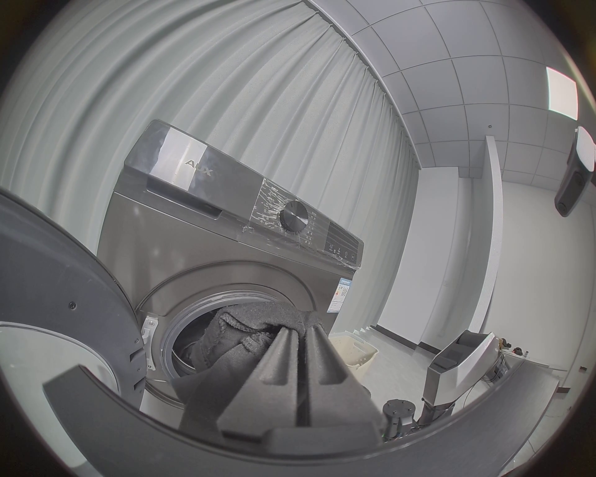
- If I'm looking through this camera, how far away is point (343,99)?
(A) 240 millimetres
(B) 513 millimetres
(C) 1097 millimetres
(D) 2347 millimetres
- (C)
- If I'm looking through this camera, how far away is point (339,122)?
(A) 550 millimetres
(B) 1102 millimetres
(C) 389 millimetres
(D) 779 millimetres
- (B)
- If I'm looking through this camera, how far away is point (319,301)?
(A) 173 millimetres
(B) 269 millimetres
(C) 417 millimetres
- (C)
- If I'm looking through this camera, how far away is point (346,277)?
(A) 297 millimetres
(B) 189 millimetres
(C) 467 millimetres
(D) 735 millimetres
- (C)
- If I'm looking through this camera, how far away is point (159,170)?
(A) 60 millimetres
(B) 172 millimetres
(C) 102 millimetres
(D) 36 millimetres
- (B)
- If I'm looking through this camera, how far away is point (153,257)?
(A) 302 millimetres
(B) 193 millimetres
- (B)
